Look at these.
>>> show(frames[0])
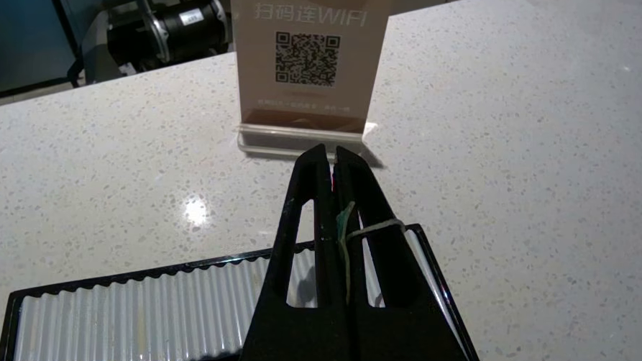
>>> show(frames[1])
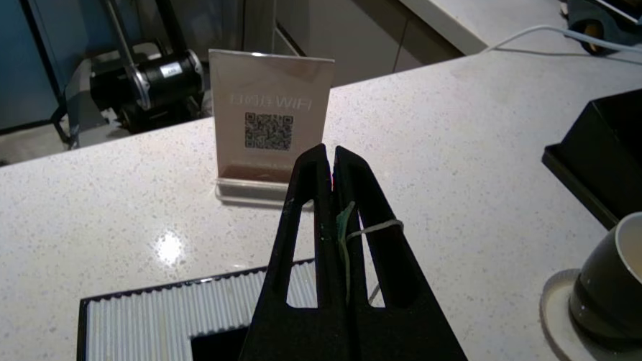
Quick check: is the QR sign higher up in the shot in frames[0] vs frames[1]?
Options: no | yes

yes

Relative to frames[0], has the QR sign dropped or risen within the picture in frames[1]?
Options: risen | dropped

dropped

